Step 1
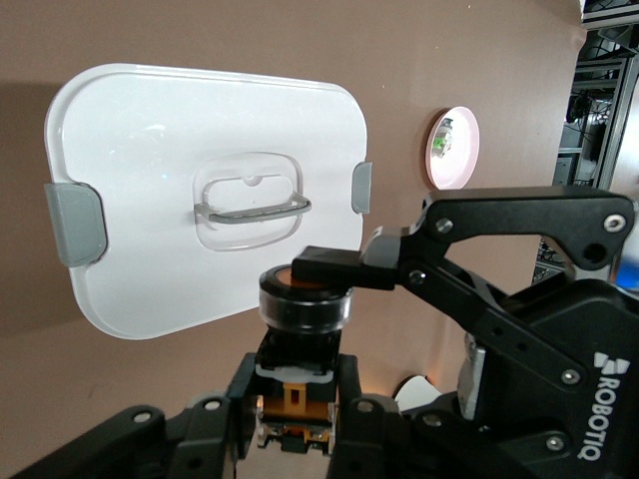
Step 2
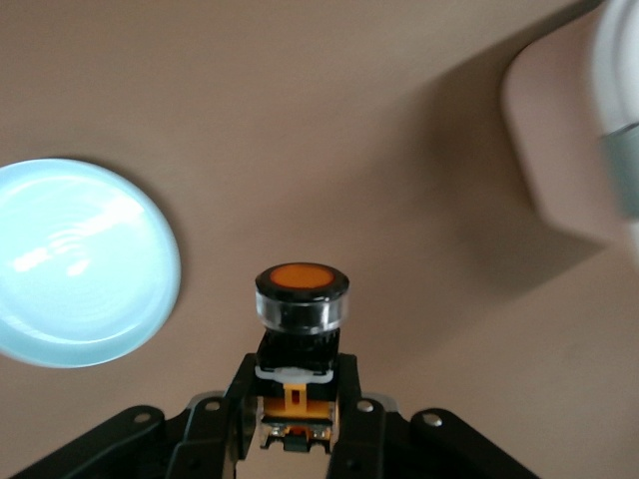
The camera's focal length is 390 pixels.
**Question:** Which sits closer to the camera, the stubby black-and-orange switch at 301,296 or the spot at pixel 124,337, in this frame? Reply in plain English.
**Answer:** The stubby black-and-orange switch at 301,296, by the look of it.

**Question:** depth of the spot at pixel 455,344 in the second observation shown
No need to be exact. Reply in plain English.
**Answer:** I'd say 432 millimeters.

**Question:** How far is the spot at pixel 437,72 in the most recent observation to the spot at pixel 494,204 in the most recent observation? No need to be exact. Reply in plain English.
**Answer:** I get 146 millimeters.

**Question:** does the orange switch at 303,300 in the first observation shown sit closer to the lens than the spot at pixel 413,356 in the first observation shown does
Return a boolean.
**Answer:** true

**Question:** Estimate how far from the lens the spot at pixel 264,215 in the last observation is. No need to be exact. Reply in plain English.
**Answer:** Approximately 366 millimeters.

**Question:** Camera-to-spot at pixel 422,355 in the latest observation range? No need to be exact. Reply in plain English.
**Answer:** It's roughly 428 millimeters from the lens.

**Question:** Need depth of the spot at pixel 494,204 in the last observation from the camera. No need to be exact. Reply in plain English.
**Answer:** Around 404 millimeters.

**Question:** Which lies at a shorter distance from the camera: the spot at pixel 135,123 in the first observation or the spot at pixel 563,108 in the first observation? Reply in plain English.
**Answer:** The spot at pixel 135,123 in the first observation is the nearer one.

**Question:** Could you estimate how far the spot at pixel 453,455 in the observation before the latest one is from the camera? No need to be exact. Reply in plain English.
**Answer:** Approximately 95 millimeters.

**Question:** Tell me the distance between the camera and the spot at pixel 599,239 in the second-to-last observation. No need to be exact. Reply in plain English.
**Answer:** It's roughly 129 millimeters from the lens.

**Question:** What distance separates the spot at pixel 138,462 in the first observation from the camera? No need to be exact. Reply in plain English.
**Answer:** 104 millimeters or so.

